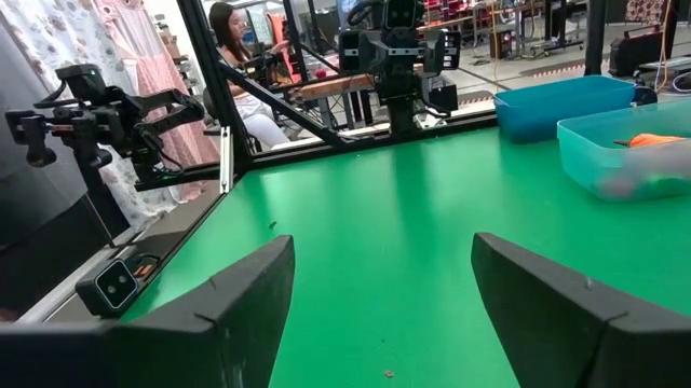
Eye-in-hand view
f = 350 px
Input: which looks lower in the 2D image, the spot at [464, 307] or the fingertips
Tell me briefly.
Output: In the 2D image, the spot at [464, 307] appears lower than the fingertips.
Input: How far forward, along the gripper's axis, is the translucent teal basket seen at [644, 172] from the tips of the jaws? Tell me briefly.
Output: 25.7 cm ahead.
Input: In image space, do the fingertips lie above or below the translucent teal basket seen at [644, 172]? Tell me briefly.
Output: The fingertips appear below the translucent teal basket seen at [644, 172] in the picture.
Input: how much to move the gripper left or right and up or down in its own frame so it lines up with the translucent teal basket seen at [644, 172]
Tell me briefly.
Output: Move 30.7 cm to the right and 5.3 cm down.
